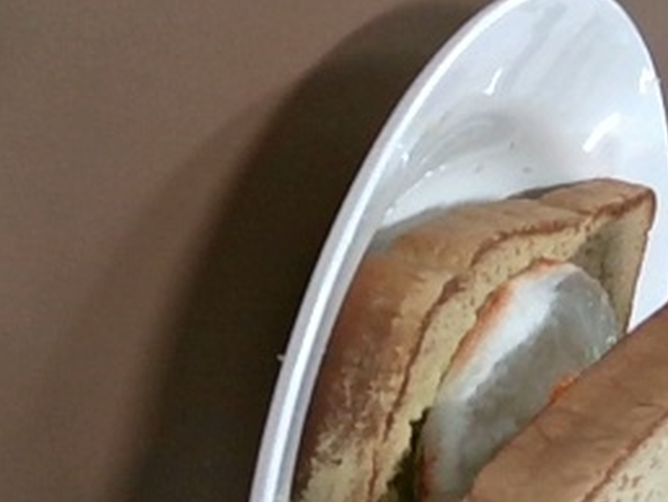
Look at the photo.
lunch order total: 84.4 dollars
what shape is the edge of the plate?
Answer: the plate's edge is curved.
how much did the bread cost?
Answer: i can't tell what the bread cost from a photo.
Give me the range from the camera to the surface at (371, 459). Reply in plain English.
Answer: It's 18.4 centimeters away.
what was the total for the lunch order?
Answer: 84.4 dollars
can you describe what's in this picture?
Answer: it shows a sandwich of browned bread with a pale, whitish filling on a shiny white plate, set against a plain brown surface.
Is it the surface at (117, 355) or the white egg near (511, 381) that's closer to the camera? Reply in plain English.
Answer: Closer: the surface at (117, 355)
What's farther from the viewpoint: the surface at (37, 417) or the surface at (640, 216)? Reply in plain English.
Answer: I think the surface at (640, 216).
